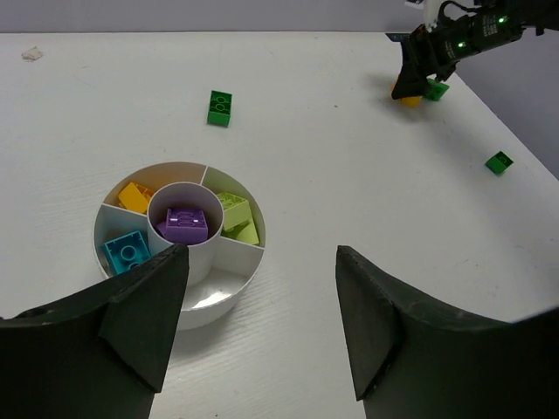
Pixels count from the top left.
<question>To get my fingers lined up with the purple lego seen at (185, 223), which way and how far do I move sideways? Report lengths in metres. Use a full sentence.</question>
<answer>Measured left/right from the fingertips, the purple lego seen at (185, 223) sits 0.065 metres left.</answer>
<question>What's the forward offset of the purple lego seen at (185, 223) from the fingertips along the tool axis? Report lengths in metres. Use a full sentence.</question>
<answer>Moving straight along its axis, the tool tip reaches the level of the purple lego seen at (185, 223) after 0.085 metres.</answer>
